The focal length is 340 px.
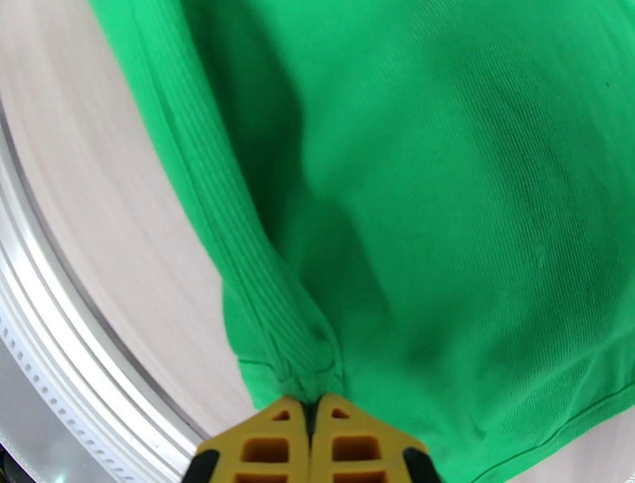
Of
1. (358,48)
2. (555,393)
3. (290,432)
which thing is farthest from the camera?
(555,393)

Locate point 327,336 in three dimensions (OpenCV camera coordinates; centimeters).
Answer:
(0.5, 3.1, 11.2)

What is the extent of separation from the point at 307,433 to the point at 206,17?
0.424ft

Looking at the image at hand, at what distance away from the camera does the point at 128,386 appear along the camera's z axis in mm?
149

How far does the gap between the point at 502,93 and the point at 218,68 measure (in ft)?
0.313

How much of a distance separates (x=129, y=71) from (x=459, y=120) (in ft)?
0.367

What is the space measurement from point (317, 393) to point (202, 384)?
7.3 cm

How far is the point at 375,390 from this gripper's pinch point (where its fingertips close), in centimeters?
4.2

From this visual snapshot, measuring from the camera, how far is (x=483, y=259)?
105mm

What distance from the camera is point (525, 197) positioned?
97 millimetres

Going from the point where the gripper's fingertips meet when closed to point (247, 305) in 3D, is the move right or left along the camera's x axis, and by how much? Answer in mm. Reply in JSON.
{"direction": "left", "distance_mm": 21}

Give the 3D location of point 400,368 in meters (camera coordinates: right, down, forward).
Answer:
(0.034, 0.047, 0.120)

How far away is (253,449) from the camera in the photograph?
0.069 meters

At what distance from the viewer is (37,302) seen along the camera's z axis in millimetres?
142

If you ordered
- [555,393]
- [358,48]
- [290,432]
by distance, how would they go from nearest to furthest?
[290,432] → [358,48] → [555,393]

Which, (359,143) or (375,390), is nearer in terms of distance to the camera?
(359,143)

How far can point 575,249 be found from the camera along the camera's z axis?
0.323ft

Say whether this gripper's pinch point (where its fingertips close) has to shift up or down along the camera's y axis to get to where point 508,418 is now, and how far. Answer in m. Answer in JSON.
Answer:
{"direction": "down", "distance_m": 0.035}

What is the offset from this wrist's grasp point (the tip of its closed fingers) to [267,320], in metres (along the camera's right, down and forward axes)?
(-0.015, -0.027, 0.004)

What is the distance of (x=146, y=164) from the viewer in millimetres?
112

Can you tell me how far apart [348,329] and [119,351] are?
0.382 ft

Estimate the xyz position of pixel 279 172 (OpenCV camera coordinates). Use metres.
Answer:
(-0.011, -0.024, 0.107)

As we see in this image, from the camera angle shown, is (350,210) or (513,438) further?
(513,438)

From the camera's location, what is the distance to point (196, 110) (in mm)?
82

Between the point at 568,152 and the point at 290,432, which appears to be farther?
the point at 568,152

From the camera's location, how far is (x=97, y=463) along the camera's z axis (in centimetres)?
19.3

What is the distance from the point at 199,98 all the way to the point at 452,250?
0.092 meters
